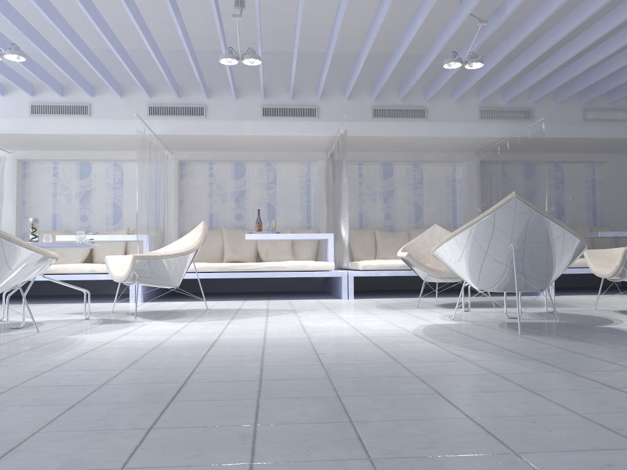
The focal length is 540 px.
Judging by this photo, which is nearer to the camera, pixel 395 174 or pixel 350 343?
pixel 350 343

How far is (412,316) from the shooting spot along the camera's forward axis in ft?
12.6

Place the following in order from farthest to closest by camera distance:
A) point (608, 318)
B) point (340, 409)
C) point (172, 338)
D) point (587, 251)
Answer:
point (587, 251)
point (608, 318)
point (172, 338)
point (340, 409)

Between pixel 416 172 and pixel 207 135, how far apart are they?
3.19 m

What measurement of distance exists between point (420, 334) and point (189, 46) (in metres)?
3.81

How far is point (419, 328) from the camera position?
3.13 metres

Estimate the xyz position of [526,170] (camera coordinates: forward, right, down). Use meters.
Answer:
(6.40, 2.51, -0.76)

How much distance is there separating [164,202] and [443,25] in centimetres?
407

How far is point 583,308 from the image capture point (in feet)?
14.2

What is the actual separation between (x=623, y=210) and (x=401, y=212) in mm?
3333

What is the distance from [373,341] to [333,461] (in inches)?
64.5

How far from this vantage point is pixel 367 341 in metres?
2.64

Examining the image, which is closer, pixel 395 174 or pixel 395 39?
pixel 395 39

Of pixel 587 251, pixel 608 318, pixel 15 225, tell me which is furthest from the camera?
pixel 15 225

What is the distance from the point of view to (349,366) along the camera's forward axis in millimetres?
2002

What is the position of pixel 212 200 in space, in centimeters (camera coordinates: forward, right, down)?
(790, -147, -50)

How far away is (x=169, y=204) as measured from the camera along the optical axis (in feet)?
24.7

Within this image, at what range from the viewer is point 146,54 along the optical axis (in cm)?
675

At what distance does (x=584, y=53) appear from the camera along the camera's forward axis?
7059 millimetres

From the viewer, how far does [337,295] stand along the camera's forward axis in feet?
20.5

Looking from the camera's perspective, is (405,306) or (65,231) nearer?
(405,306)

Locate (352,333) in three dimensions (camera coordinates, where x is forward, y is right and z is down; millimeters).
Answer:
(2971, 216, 538)

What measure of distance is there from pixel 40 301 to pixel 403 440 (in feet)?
19.2
